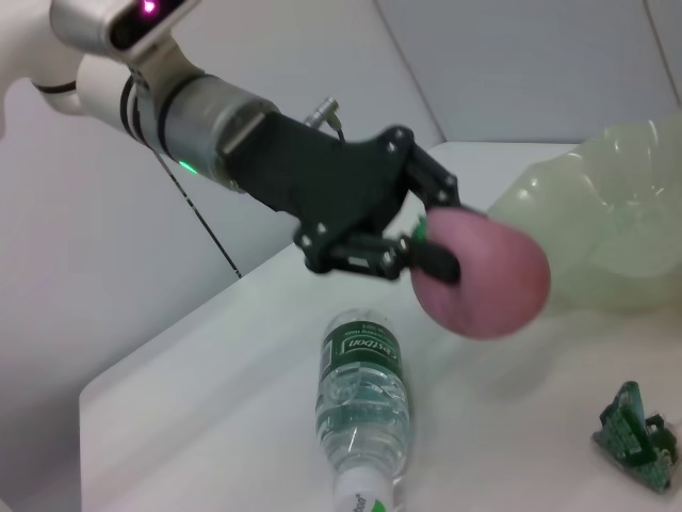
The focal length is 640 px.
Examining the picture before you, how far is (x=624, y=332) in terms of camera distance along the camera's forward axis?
1.335 ft

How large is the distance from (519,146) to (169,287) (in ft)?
1.596

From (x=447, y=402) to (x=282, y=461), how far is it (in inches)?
5.10

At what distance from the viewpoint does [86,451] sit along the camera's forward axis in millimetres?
647

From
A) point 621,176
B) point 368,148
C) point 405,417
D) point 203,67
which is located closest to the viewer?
point 368,148

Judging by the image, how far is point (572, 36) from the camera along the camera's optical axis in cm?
61.2

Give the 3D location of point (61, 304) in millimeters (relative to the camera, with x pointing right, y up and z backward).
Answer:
(-358, -59, -814)

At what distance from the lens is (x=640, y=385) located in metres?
0.363

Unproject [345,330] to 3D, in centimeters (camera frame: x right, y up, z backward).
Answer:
(-0.1, -5.1, -45.3)

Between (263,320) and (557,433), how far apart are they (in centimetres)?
40.3

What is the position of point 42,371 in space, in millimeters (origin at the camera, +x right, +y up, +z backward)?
(-382, -143, -816)

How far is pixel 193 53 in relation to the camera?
819 mm

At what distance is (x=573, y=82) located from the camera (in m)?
0.648

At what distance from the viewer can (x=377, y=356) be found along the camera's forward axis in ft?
1.393

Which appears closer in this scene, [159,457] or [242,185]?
[242,185]

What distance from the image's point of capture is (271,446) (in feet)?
1.620

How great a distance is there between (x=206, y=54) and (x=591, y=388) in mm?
642

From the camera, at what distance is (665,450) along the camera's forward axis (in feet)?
0.976

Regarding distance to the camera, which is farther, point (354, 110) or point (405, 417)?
point (354, 110)

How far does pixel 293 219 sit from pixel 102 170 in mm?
259

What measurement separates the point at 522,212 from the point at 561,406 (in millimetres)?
189

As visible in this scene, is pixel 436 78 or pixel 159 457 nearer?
pixel 159 457

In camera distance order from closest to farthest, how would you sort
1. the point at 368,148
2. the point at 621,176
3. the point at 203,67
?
the point at 368,148 → the point at 621,176 → the point at 203,67
